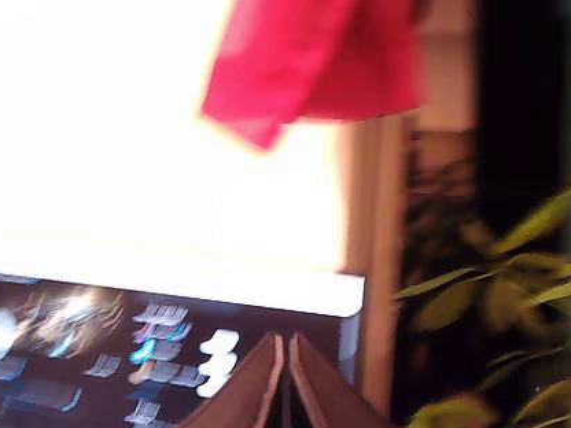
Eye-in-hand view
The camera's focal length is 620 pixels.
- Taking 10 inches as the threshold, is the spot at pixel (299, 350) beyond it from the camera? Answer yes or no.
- No
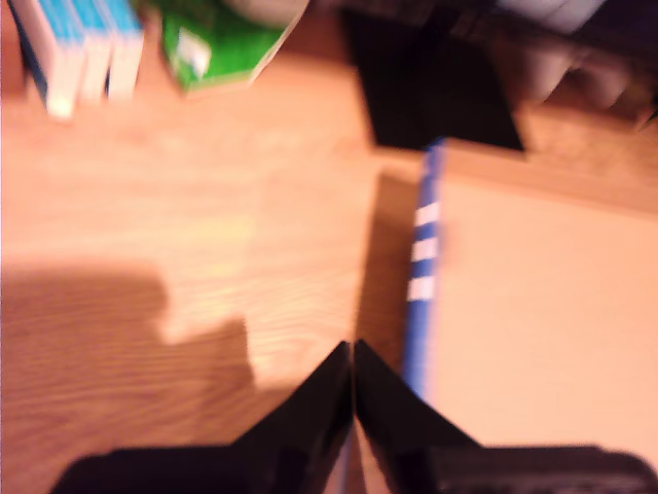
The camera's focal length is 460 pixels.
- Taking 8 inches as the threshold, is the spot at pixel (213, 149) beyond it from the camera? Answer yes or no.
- Yes
